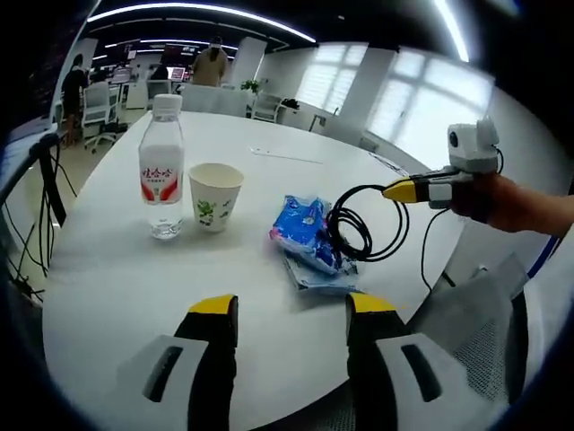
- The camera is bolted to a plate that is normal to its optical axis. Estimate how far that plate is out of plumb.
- about 34 deg
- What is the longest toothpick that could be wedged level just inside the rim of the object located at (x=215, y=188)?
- about 6 cm
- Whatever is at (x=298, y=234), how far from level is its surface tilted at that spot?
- about 12 deg
